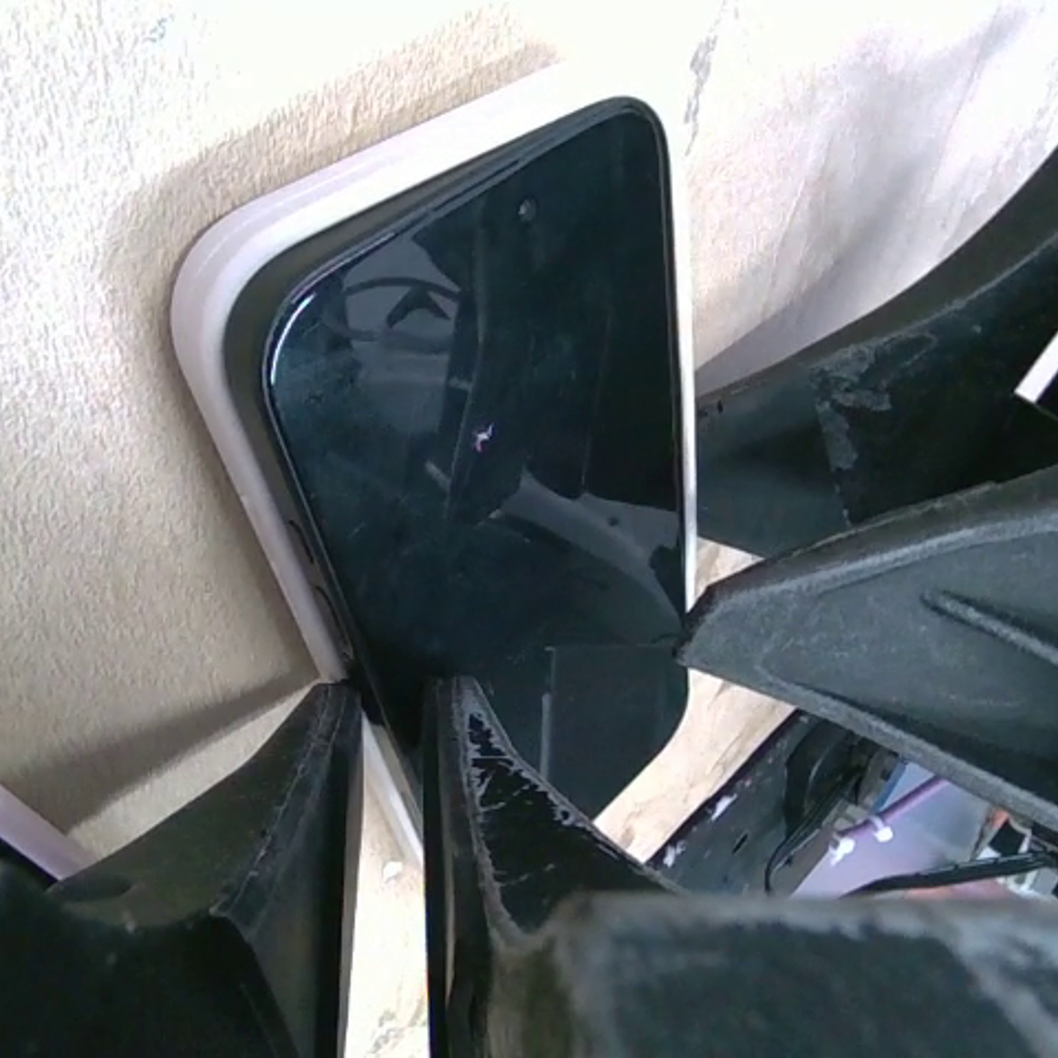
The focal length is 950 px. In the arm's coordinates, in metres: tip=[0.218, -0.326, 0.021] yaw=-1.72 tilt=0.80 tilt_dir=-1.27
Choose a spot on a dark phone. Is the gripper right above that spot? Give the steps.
Dark phone: at (457, 373)
Spot straight below the gripper: (399, 698)
Offset right in the picture ≈ 0.007 m
Offset up in the picture ≈ 0.053 m
Picture right, in the arm's axes = (cos(yaw), sin(yaw)) = (cos(-1.72), sin(-1.72)) = (-0.149, -0.989)
Picture up, in the arm's axes = (-sin(yaw), cos(yaw)) = (0.989, -0.149)
Move = offset right × picture right + offset up × picture up = 0.007 × (-0.149, -0.989) + 0.053 × (0.989, -0.149) = (0.051, -0.015) m
New position = tip + move = (0.218, -0.326) + (0.051, -0.015) = (0.269, -0.341) m
Length of the move = √(0.051² + (-0.015)²) = 0.053 m
Lined up (within 0.02 m)? 0.053 ≥ 0.02, so no
